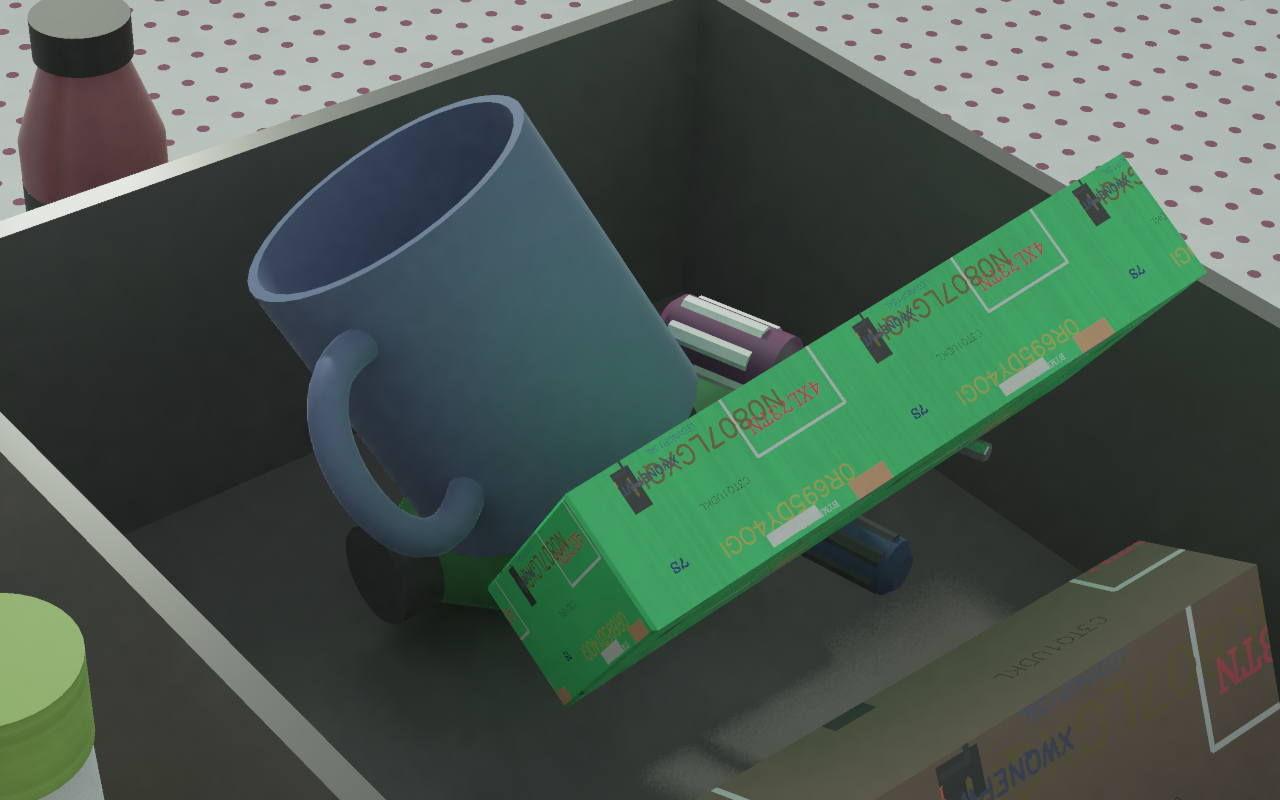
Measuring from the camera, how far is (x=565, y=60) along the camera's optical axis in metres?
0.765

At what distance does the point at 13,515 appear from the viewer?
594mm

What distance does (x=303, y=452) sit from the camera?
30.51 inches

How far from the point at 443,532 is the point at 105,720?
93 millimetres

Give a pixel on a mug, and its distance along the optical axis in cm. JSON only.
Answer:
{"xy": [466, 332], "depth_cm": 60.1}

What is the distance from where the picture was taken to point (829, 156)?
2.523 ft

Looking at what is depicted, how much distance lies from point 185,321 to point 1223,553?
306mm

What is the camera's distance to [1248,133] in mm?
2640

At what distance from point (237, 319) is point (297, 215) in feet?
0.271

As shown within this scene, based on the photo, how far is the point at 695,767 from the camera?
67.3cm

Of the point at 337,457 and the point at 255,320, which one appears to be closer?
the point at 337,457

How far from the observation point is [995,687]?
22.58 inches

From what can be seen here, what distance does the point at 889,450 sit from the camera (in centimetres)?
55.3

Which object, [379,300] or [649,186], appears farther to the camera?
[649,186]

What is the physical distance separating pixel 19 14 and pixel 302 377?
2109mm

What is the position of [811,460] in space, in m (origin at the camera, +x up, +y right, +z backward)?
(-0.014, 0.038, -0.548)

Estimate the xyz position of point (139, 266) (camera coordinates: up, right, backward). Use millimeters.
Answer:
(38, -142, -694)

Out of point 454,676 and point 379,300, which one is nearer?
point 379,300
